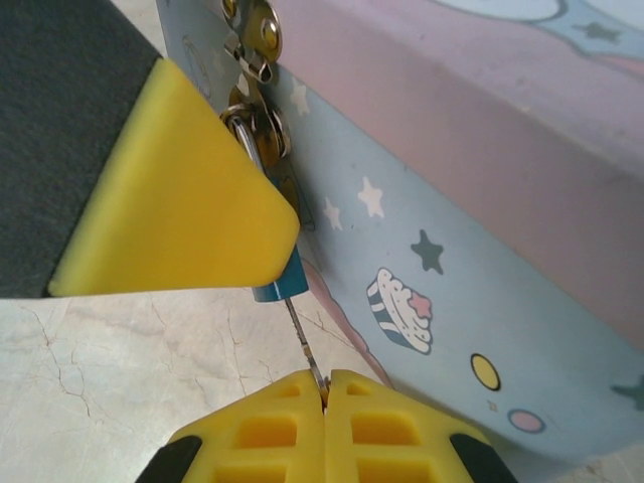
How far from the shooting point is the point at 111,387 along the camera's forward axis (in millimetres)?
179

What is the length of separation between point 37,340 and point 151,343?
74 mm

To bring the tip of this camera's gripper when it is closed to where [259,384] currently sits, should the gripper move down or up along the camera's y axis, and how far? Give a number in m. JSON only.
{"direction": "down", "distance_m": 0.022}

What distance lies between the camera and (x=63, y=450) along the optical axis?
0.173 metres

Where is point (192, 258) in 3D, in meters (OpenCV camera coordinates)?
(-0.020, 0.002, 0.063)

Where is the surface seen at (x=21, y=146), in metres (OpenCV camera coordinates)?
(-0.035, -0.012, 0.047)

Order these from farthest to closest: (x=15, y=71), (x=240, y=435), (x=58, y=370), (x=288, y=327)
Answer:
(x=58, y=370), (x=288, y=327), (x=240, y=435), (x=15, y=71)

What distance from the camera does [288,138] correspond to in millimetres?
80

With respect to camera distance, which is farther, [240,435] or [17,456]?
[17,456]

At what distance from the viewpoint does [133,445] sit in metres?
0.164

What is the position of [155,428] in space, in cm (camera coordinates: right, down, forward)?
(-6.8, 7.8, 16.4)

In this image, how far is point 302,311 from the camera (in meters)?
0.167

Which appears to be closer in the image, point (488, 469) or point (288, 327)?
point (488, 469)

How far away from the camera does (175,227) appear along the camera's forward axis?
0.059 m

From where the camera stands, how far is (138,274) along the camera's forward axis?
0.057 m

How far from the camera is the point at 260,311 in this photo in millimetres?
173

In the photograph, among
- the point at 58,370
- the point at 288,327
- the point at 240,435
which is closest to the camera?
the point at 240,435

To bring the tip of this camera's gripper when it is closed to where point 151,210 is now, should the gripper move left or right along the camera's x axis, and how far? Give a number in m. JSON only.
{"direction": "left", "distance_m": 0.025}

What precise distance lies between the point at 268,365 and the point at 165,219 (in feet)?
0.383

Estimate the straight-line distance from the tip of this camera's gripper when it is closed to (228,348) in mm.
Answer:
87

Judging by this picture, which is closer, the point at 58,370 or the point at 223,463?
the point at 223,463

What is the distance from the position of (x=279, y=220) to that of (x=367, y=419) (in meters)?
0.040

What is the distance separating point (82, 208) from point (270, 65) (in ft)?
0.136

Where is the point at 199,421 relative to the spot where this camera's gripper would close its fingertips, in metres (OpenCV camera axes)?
(-0.022, -0.004, -0.024)

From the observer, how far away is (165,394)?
0.556 feet

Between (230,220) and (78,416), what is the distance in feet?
0.550
